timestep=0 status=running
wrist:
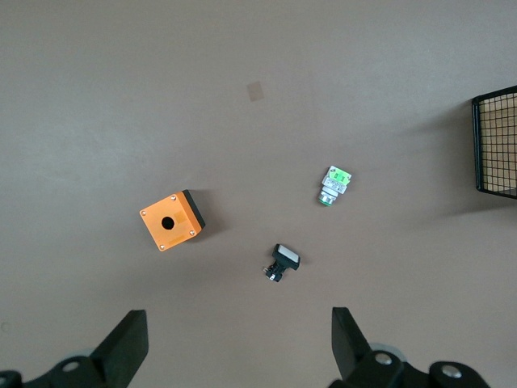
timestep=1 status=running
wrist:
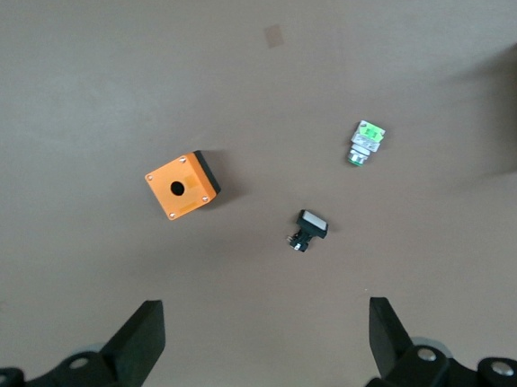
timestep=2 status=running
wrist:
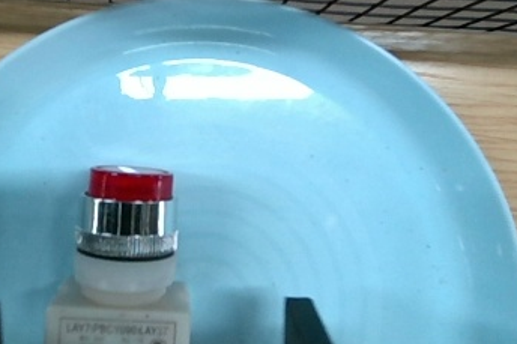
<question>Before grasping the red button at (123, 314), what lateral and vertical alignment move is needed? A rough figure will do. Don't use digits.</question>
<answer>Left four millimetres, then up nine millimetres</answer>
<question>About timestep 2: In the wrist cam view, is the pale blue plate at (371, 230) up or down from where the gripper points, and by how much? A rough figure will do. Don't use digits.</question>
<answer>Up twenty-one millimetres</answer>
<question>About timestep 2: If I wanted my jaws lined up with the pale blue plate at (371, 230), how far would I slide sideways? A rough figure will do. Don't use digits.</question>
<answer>Right sixty-nine millimetres</answer>
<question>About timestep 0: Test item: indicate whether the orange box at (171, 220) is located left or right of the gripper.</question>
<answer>Left</answer>
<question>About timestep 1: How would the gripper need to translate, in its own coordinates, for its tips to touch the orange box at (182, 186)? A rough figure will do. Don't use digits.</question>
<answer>Left one hundred fifty-one millimetres, then up fifteen millimetres, then forward three hundred fifty-three millimetres</answer>
